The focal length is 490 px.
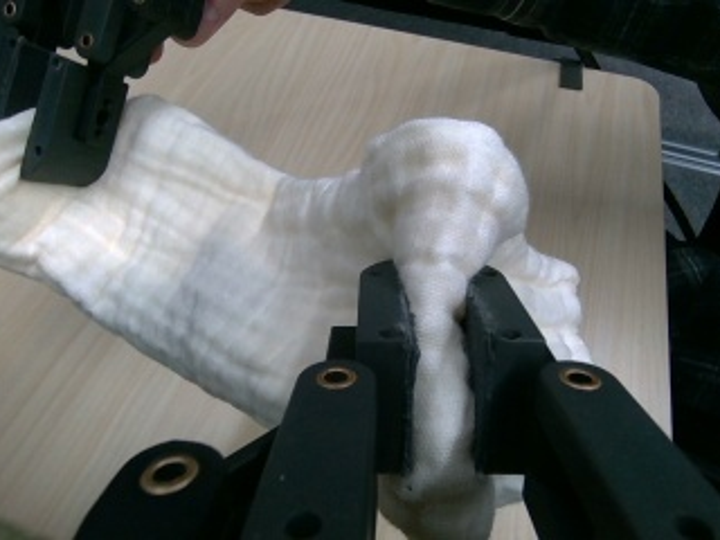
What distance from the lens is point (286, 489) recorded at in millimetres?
52

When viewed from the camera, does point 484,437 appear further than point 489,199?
No

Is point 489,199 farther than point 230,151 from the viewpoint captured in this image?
No

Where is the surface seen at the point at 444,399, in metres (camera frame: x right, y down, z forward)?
(0.015, 0.023, 0.087)

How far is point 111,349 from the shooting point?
312 millimetres

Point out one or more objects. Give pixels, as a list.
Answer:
- cloth (246,271)

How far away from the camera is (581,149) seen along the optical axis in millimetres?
406

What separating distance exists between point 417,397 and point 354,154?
1.115 ft

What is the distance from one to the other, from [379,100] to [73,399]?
332 mm

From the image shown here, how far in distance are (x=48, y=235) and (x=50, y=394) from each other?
7.13 inches

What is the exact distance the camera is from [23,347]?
31.4cm

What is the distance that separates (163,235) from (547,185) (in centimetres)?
31.5

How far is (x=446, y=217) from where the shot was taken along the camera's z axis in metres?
0.106

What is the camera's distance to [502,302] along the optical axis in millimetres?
88

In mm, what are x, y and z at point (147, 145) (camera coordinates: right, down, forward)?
(-70, -41, 165)

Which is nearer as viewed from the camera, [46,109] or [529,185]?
[46,109]

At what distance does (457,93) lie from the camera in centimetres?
44.8

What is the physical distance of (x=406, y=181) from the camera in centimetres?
11.3
